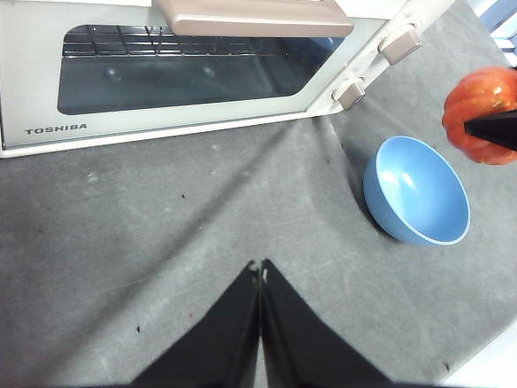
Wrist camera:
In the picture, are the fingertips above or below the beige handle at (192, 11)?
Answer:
Below
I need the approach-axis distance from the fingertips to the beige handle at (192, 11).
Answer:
Approximately 0.120 meters
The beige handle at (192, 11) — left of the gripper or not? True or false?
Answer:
True
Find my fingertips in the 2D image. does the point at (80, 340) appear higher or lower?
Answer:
Lower
